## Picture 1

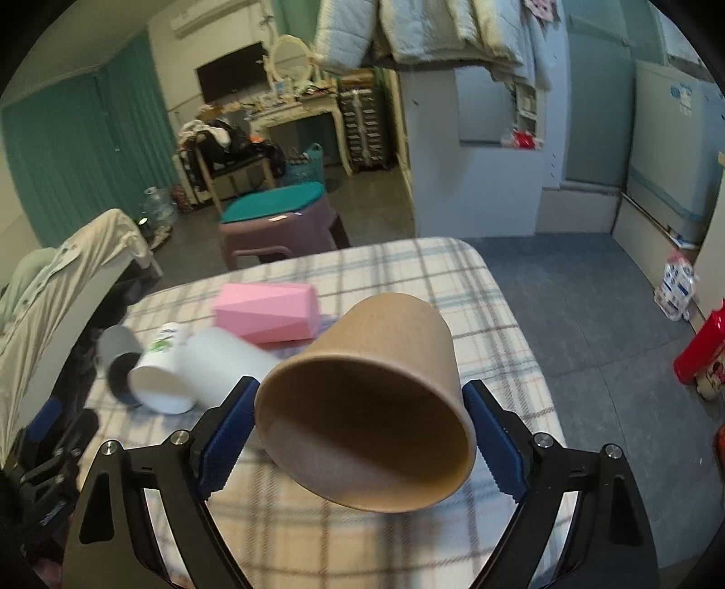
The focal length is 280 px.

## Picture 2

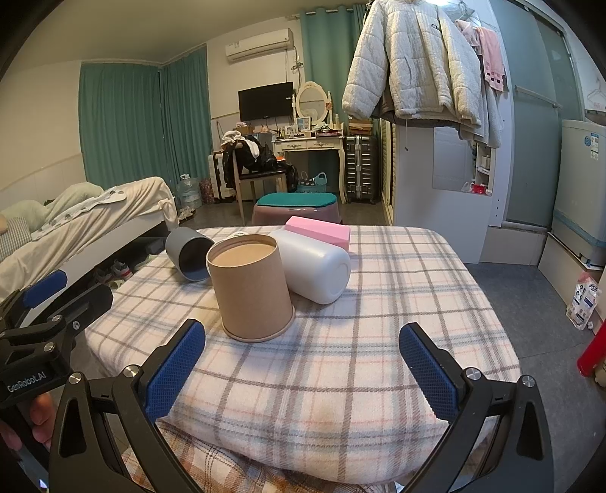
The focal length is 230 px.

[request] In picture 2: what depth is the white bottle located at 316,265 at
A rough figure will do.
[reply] around 0.24 m
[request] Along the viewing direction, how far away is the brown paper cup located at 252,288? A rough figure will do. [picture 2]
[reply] around 0.21 m
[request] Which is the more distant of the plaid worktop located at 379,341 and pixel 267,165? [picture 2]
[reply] pixel 267,165
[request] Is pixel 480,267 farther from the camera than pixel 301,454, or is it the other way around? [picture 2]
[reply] pixel 480,267
